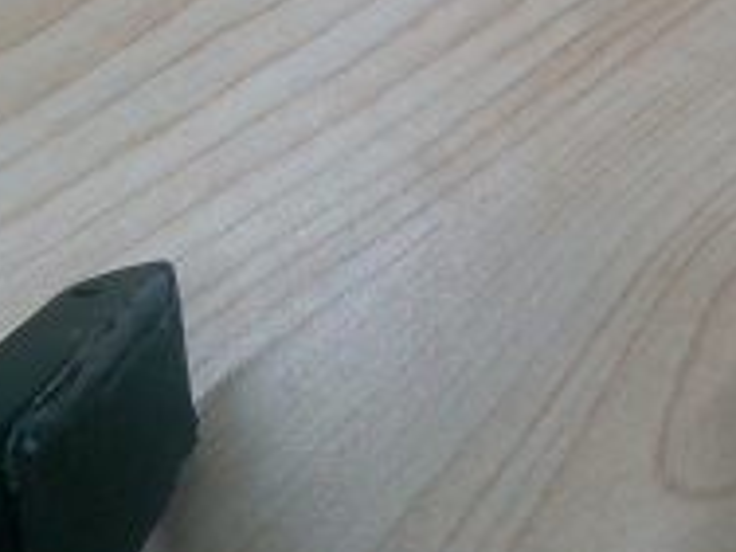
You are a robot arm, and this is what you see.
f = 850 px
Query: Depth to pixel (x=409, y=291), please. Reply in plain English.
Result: From where the picture was taken, pixel (x=409, y=291) is about 4 inches away.
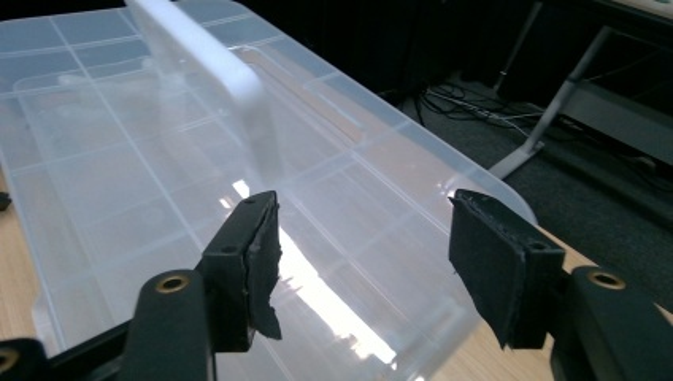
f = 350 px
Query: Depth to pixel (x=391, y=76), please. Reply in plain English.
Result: From where the picture was taken, pixel (x=391, y=76) is about 64 inches away.
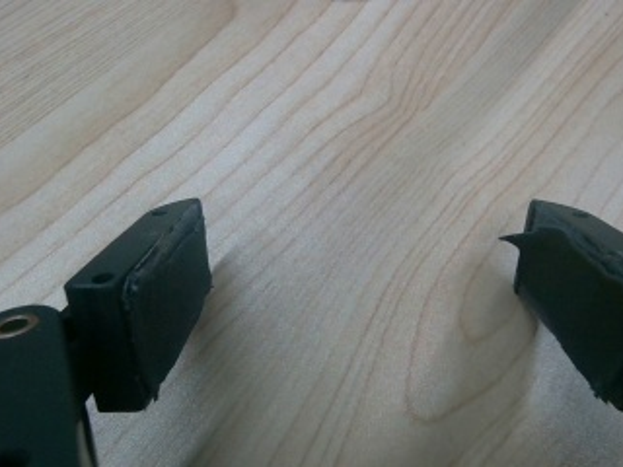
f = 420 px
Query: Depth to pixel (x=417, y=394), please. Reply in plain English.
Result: From where the picture was taken, pixel (x=417, y=394) is about 4 inches away.
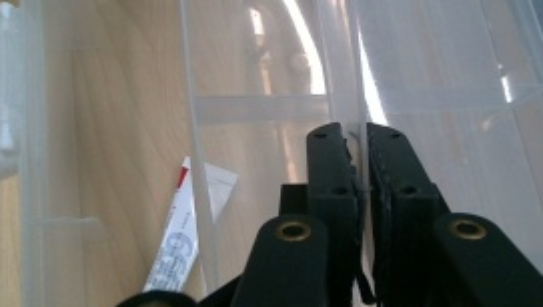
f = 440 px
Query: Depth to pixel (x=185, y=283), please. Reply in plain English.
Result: From where the picture was taken, pixel (x=185, y=283) is about 10 inches away.
